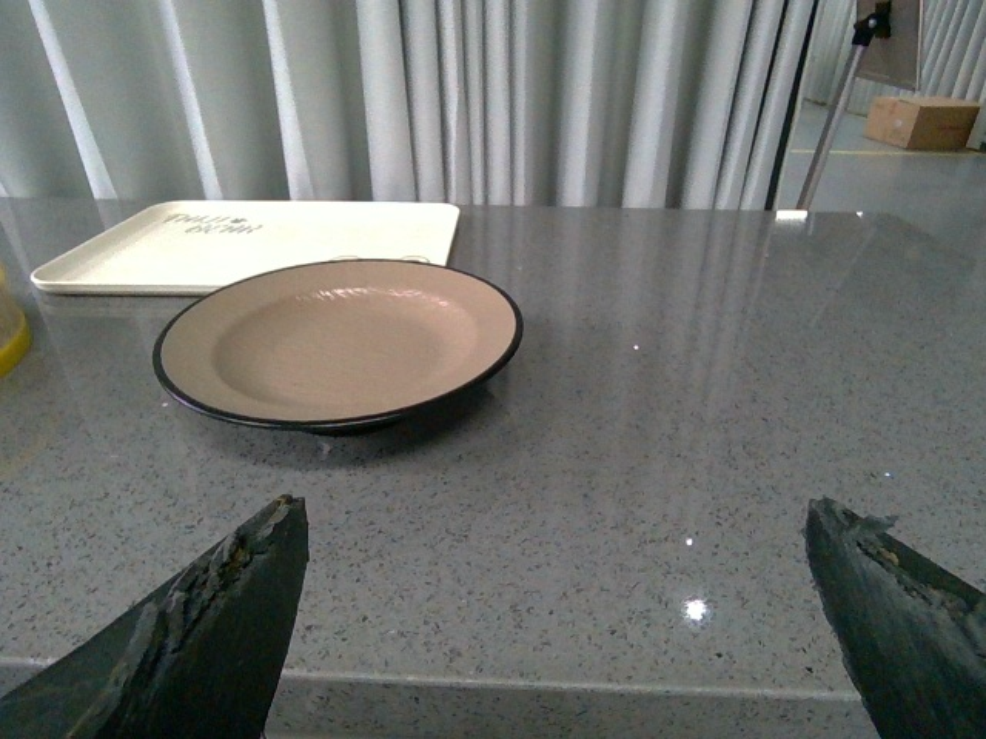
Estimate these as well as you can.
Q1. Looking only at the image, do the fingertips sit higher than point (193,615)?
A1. yes

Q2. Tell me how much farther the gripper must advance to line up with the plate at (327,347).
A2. 0.297 metres

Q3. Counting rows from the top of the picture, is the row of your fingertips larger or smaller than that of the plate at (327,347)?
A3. larger

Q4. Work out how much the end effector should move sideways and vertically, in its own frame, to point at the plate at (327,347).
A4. 0.123 metres left; 0.123 metres down

